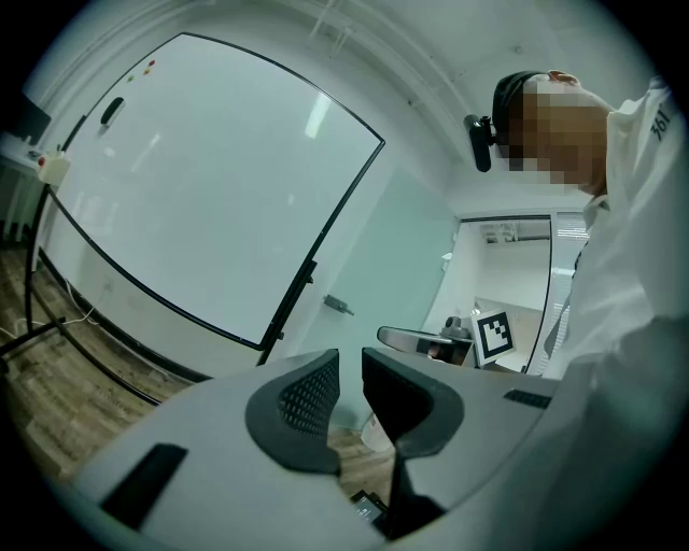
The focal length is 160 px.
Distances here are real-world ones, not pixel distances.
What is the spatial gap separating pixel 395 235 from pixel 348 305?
65.9cm

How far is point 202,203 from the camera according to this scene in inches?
13.53

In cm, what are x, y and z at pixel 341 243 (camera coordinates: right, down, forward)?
(-3.1, -21.5, 116.2)

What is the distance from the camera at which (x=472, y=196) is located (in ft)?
4.491

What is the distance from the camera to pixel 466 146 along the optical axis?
1339 millimetres

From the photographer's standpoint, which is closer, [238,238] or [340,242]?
[238,238]

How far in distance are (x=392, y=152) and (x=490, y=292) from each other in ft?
8.580

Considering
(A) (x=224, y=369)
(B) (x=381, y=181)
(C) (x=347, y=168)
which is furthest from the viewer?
(B) (x=381, y=181)

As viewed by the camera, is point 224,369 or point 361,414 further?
point 361,414

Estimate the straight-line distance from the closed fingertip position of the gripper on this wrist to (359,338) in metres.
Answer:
1.175

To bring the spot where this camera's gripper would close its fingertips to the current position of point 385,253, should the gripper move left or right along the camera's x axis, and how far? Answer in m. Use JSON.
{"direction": "right", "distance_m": 0.298}

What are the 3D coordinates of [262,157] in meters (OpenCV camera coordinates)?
(-0.250, -0.346, 0.393)

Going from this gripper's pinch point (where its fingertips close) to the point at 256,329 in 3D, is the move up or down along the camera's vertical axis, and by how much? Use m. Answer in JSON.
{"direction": "down", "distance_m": 0.120}

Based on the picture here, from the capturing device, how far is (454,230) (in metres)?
1.367

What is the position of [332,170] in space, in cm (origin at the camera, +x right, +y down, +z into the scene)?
(-4.7, -34.4, 49.0)

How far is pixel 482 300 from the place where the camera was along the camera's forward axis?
2255mm

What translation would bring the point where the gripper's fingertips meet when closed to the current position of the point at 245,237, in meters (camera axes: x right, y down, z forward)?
(-0.290, -0.155, 0.301)

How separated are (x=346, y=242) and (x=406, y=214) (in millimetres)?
574

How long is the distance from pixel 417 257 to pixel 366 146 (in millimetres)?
971

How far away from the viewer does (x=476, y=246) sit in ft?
7.236

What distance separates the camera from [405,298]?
125.7cm

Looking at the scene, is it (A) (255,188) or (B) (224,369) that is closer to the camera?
(A) (255,188)

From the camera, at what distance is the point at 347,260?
3.848ft

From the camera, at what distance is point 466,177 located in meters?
1.481

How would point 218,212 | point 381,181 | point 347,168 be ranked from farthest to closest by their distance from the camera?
point 381,181
point 347,168
point 218,212

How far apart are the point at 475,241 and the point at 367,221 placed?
2.137m

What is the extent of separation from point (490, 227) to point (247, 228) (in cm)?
315.0
